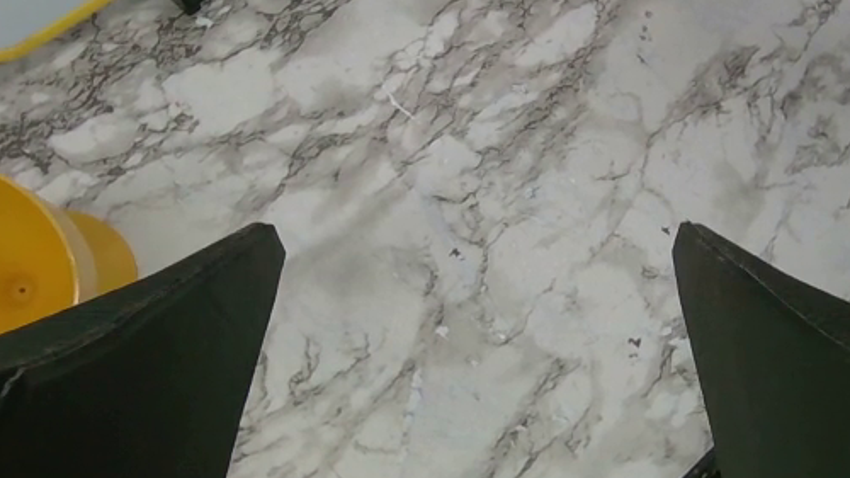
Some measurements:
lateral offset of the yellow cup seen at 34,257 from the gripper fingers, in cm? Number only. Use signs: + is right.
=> -18.2
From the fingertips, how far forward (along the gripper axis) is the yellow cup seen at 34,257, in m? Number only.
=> 0.056
